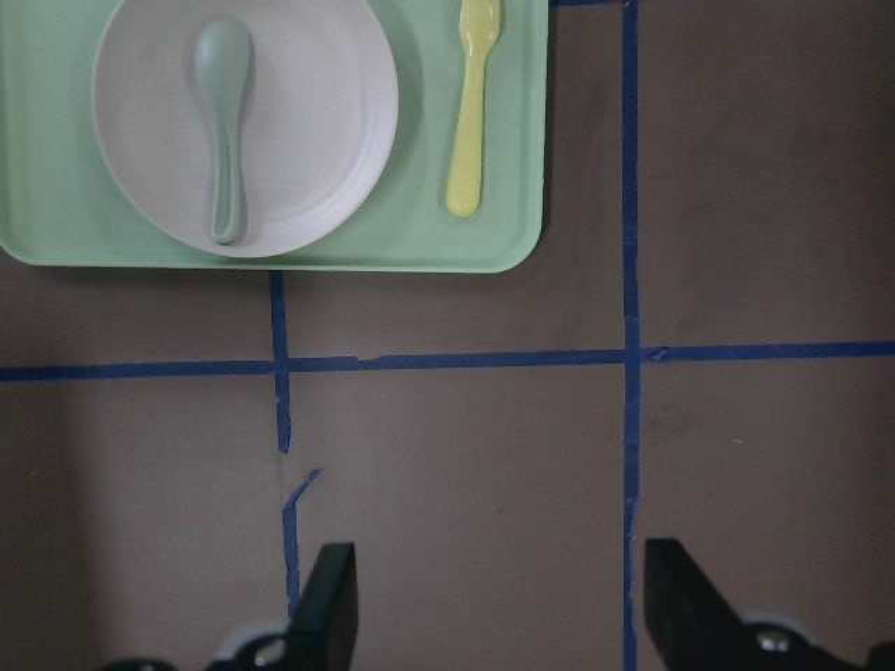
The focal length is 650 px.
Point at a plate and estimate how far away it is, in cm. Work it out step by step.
Position in the image: (322, 104)
Endpoints: (94, 129), (395, 129)
Apparent size = 395 - 94 = 301 px
Actual size: about 19.4 cm
Depth = focal length * actual size / apparent size = 650 * 19.4 / 301 = 41.9 cm
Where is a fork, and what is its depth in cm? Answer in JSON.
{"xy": [462, 188], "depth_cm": 43.3}
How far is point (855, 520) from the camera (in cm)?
45.5
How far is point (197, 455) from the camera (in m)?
0.469
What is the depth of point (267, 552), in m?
0.476
